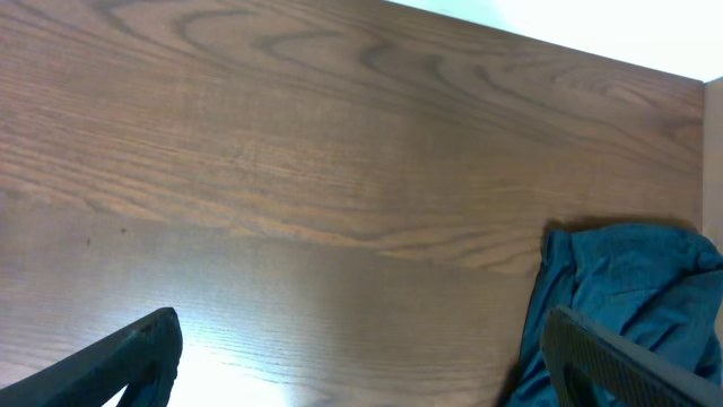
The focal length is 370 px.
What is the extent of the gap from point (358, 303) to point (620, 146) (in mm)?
459

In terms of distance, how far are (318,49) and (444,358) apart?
43.8 cm

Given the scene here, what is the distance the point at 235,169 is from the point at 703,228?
69.3 cm

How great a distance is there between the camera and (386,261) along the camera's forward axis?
47.1 centimetres

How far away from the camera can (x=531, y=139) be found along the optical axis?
0.53 m

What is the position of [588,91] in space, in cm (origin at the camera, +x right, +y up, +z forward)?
(34.9, 16.8, 55.2)

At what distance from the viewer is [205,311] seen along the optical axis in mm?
429

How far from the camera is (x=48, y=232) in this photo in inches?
16.21

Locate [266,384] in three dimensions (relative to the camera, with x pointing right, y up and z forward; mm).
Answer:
(-109, -216, 430)

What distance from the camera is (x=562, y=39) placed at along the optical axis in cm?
54.0

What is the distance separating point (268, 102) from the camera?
47.0cm

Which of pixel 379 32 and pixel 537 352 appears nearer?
pixel 537 352

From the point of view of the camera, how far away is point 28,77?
16.81 inches

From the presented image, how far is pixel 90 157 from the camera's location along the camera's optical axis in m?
0.43

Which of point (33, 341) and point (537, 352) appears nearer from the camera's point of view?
point (33, 341)

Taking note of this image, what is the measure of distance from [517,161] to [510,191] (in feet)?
0.15

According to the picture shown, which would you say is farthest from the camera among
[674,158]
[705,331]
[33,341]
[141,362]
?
[674,158]

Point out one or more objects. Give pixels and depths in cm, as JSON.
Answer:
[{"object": "rumpled blue cloth", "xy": [621, 284], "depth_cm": 48.1}]
